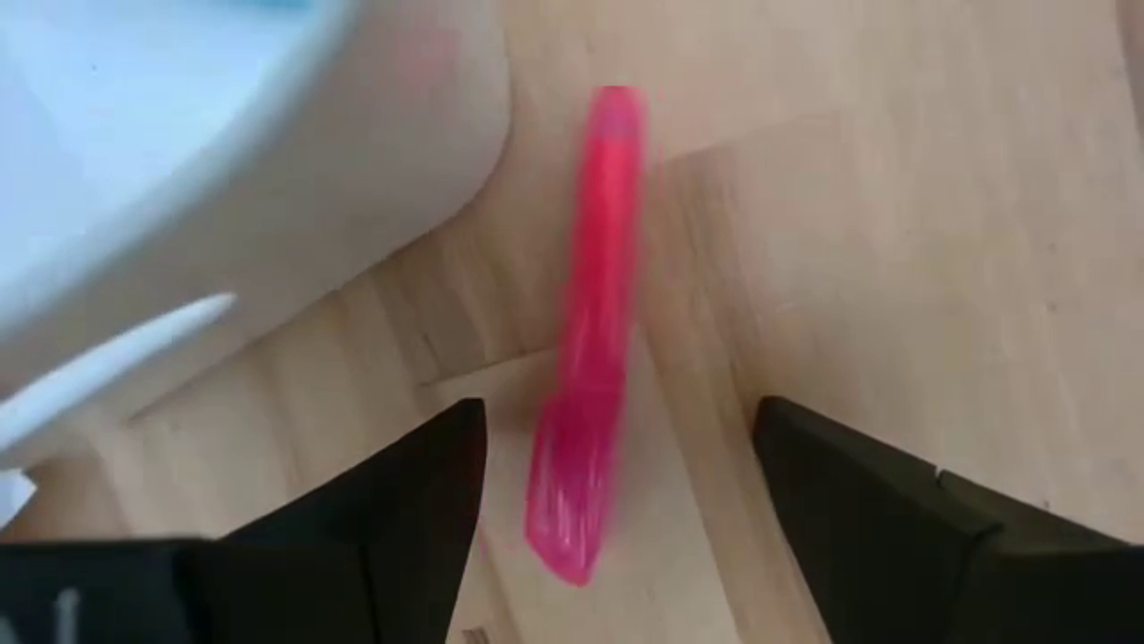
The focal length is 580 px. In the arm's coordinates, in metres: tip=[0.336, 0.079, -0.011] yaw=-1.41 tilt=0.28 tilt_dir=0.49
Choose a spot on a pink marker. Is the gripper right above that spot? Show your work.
Pink marker: at (590, 322)
Spot straight below the gripper: (630, 428)
Error right in the image ≈ -0.007 m
Error up in the image ≈ 0.020 m
Image right, in the arm's axes = (cos(yaw), sin(yaw)) = (cos(-1.41), sin(-1.41)) = (0.160, -0.987)
Image up, in the arm's axes = (-sin(yaw), cos(yaw)) = (0.987, 0.160)
Move = error right × image right + error up × image up = -0.007 × (0.160, -0.987) + 0.020 × (0.987, 0.160) = (0.019, 0.010) m
Target = tip + move = (0.336, 0.079) + (0.019, 0.010) = (0.355, 0.089) m
Length of the move = √(0.019² + 0.010²) = 0.021 m
Lined up (within 0.02 m)? 0.021 ≥ 0.02, so no
